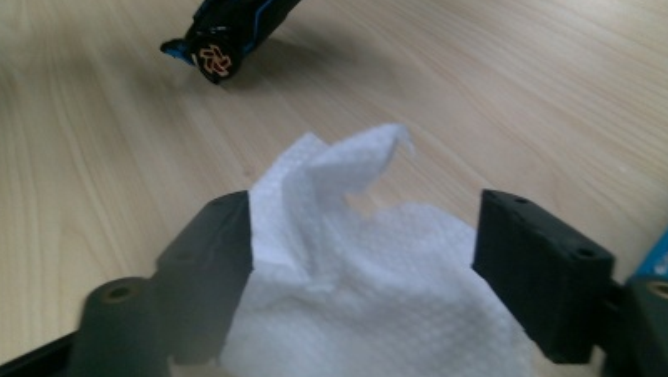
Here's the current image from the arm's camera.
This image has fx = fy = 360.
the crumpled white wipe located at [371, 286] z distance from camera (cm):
12.2
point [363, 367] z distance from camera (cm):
11.5
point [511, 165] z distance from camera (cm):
15.8
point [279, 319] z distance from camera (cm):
12.6
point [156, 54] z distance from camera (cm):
23.1
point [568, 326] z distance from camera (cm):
6.7
